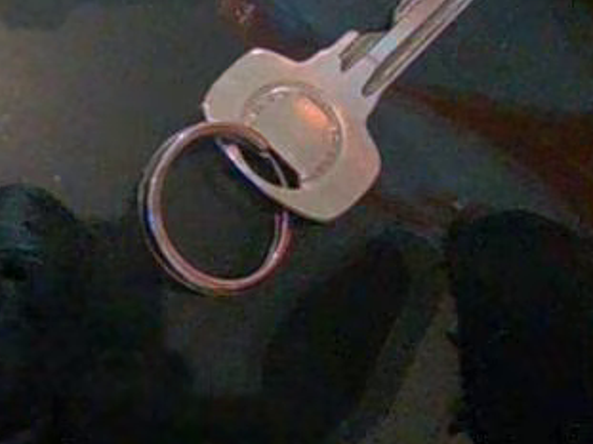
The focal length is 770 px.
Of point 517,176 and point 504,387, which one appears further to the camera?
point 517,176

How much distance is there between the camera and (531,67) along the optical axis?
0.129 meters

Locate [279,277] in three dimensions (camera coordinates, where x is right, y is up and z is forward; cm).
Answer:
(-0.3, -0.8, 11.5)

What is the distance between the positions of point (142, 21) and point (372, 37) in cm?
3.6

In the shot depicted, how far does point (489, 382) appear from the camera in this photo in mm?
90

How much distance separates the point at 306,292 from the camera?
0.116 metres

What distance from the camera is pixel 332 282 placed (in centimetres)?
11.7

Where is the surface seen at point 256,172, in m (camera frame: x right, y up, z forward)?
(-0.006, 0.007, 0.113)

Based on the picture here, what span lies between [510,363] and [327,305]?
0.117ft

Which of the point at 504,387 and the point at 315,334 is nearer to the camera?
the point at 504,387

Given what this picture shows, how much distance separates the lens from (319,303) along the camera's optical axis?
116 millimetres

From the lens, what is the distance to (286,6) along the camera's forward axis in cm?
12.1

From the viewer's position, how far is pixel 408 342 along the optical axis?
4.61 inches

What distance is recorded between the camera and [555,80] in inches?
5.09

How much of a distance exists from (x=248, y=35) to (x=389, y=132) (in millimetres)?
27

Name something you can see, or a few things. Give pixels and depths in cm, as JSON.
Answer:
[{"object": "silver key", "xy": [319, 109], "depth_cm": 11.2}]

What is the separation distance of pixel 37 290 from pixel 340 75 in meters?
0.059
